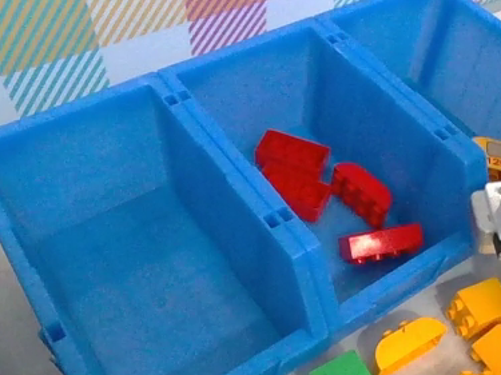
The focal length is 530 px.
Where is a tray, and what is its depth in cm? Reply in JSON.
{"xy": [286, 227], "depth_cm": 33.6}
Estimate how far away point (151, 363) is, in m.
0.394
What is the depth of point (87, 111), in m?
0.383
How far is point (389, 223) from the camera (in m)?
0.480
